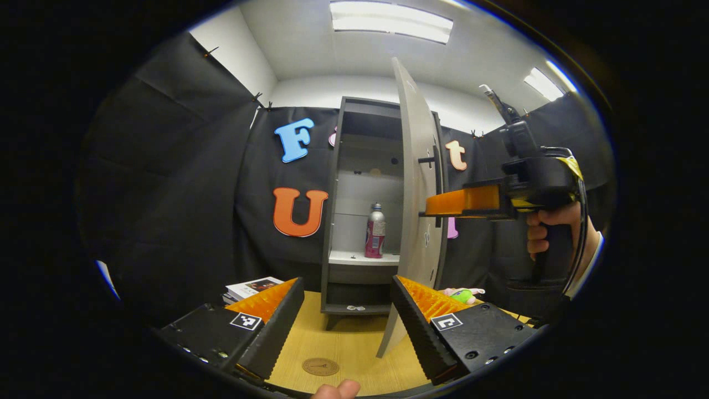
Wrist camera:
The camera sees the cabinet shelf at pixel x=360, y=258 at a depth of 0.51 meters.
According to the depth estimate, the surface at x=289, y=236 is 0.92 meters from the camera.
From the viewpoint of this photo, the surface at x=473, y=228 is 1.01 meters away.
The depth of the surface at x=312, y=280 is 0.89 meters.
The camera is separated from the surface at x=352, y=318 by 0.56 meters.
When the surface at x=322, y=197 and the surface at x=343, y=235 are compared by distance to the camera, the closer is the surface at x=343, y=235.
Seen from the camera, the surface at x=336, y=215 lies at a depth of 0.79 meters.
